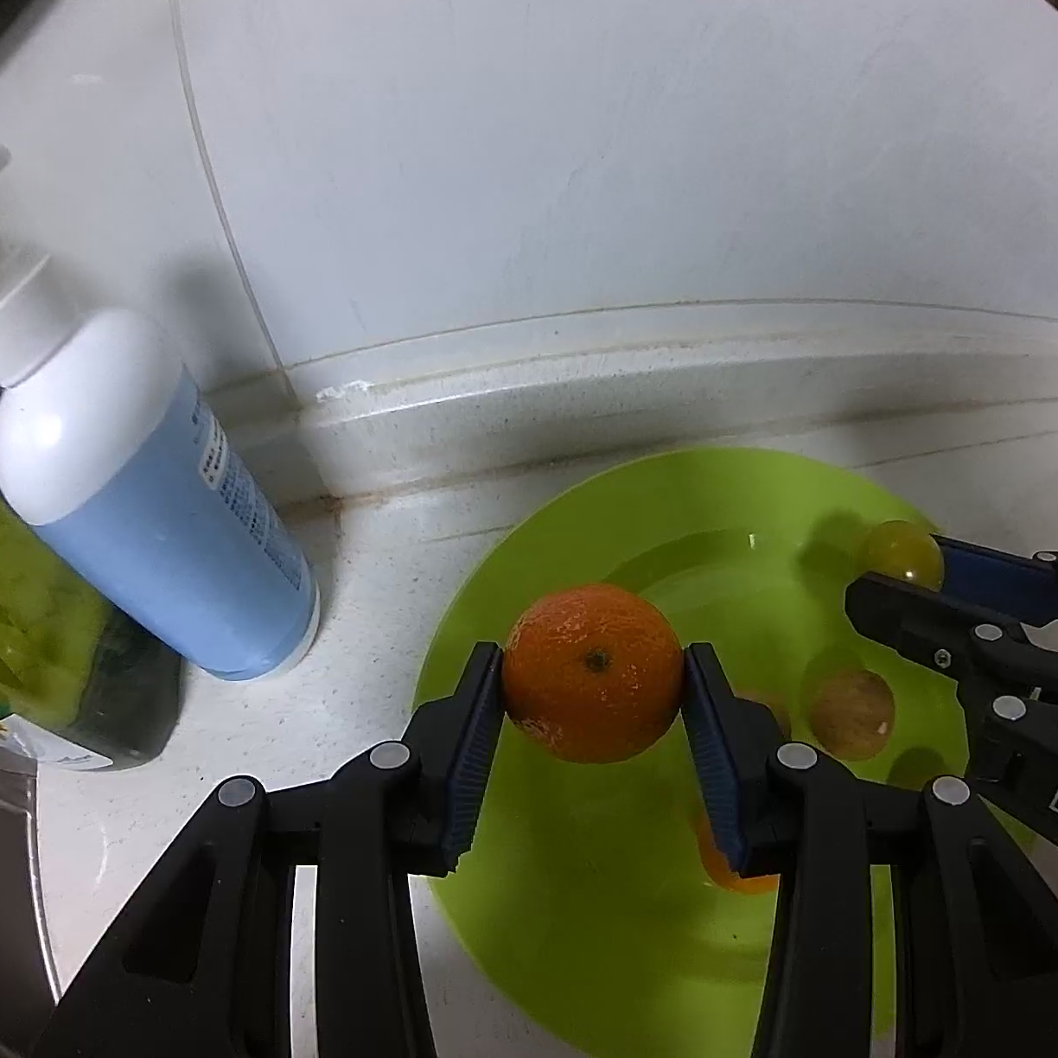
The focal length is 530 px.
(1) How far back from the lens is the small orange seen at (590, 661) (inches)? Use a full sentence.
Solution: The camera sees the small orange seen at (590, 661) at a depth of 3.9 in.
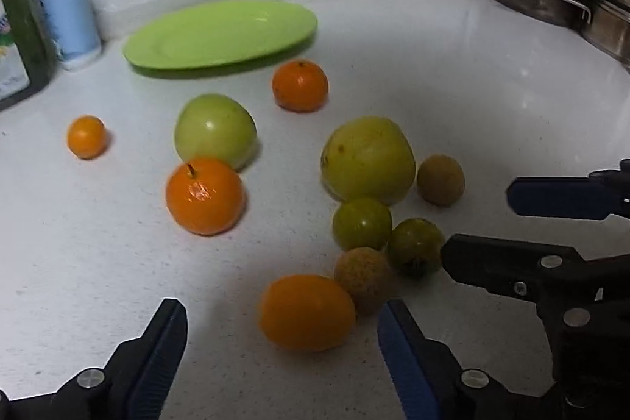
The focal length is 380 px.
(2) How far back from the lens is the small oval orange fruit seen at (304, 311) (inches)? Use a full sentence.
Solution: The camera sees the small oval orange fruit seen at (304, 311) at a depth of 5.4 in.
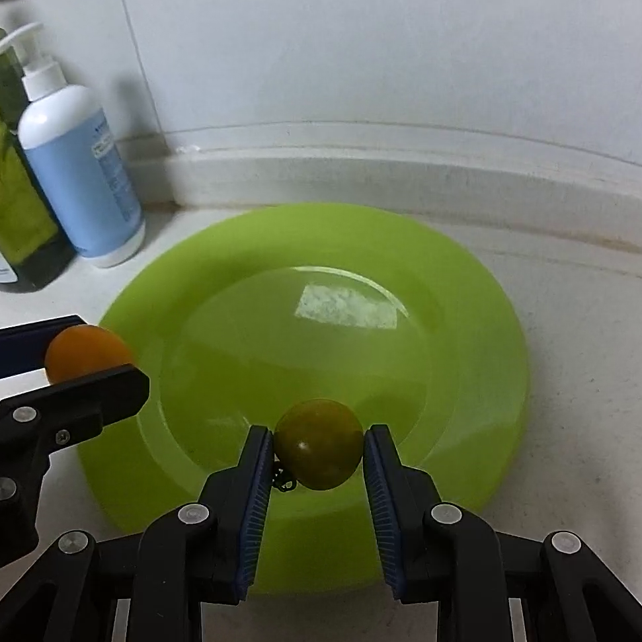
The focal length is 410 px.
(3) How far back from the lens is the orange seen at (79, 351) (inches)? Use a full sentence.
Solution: The camera sees the orange seen at (79, 351) at a depth of 5.0 in.
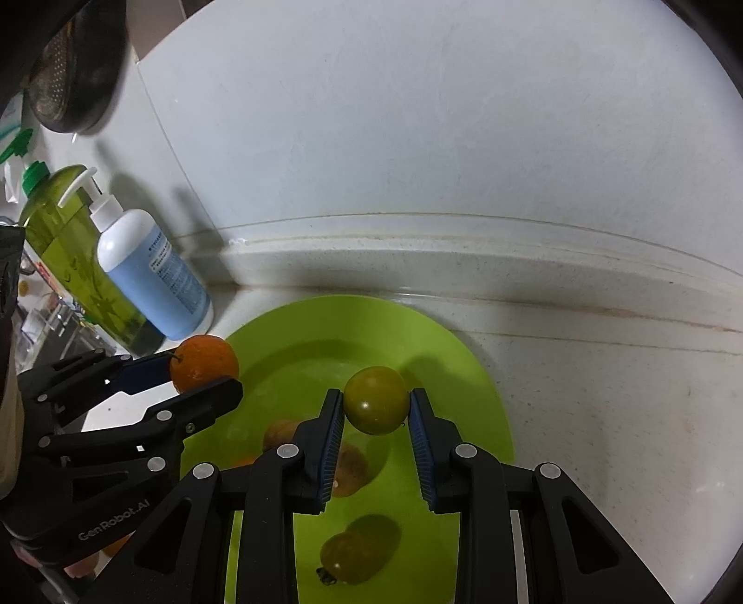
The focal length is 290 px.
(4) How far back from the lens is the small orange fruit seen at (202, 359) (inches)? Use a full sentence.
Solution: The camera sees the small orange fruit seen at (202, 359) at a depth of 5.0 in.
